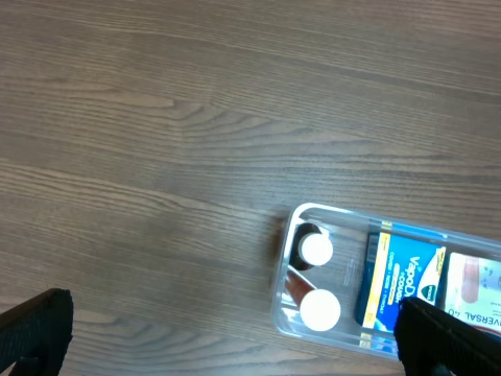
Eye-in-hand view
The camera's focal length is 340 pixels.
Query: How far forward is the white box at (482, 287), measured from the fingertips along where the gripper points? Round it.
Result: around 23 cm
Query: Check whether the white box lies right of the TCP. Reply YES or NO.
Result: YES
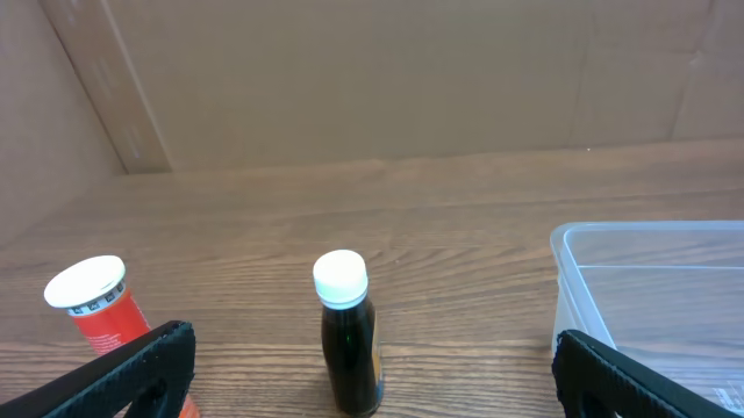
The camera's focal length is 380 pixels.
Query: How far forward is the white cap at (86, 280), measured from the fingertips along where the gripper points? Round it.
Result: around 8 cm
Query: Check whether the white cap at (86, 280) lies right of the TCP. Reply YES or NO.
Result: NO
